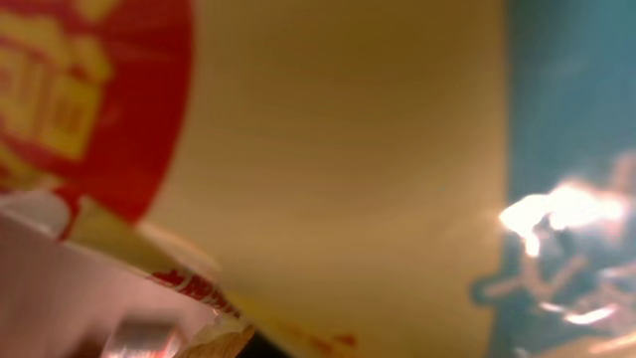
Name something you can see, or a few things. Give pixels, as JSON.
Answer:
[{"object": "packet", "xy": [338, 149]}]

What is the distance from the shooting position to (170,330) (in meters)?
0.277

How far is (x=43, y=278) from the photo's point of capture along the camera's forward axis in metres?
0.245

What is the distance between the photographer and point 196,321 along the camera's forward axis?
26.7 centimetres

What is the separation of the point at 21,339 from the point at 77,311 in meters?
0.088

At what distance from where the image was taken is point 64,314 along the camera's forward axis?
272 millimetres

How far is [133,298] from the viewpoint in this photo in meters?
0.254

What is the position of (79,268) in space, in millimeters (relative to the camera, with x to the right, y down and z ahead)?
(-173, 66, 235)

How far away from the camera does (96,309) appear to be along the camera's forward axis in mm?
266

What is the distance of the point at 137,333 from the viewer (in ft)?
0.916

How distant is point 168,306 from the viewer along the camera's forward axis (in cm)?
25.8

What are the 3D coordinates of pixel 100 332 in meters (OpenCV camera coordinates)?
(-0.192, 0.139, 0.286)
